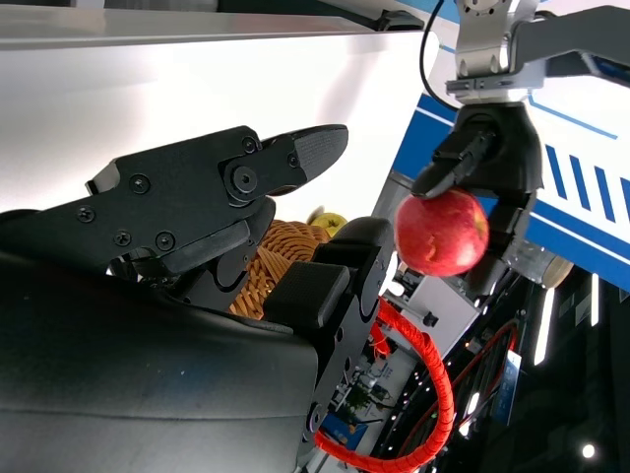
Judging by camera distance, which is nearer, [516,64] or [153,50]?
[153,50]

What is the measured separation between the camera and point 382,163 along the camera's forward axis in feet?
1.958

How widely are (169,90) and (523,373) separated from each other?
4520 mm

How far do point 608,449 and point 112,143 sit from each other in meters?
3.470

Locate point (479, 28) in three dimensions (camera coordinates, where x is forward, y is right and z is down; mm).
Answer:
(305, 129, -168)

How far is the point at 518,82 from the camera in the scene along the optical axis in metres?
0.304

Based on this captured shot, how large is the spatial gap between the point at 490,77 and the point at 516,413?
162.28 inches

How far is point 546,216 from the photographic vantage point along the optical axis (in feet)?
3.645

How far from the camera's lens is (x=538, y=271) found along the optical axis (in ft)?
4.834

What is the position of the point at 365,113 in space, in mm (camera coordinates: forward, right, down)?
(427, 53, -138)

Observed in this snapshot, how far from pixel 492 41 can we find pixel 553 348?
423.6 cm

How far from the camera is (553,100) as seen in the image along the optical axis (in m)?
0.818

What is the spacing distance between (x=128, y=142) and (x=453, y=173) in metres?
0.225

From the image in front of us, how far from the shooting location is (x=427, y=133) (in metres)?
1.204

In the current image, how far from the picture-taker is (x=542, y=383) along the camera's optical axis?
3.546 meters

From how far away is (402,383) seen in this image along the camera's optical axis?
442.0 centimetres

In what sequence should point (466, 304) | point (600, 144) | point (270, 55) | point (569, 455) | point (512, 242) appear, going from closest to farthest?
point (270, 55)
point (512, 242)
point (600, 144)
point (466, 304)
point (569, 455)

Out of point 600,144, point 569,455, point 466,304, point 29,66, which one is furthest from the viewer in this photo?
point 569,455

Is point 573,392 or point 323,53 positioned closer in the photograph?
point 323,53

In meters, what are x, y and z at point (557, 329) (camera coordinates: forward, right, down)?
(3.867, 2.413, 0.910)

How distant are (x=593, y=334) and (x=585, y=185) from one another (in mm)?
3138

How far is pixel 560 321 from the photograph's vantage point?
154.20 inches

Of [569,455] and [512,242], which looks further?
[569,455]
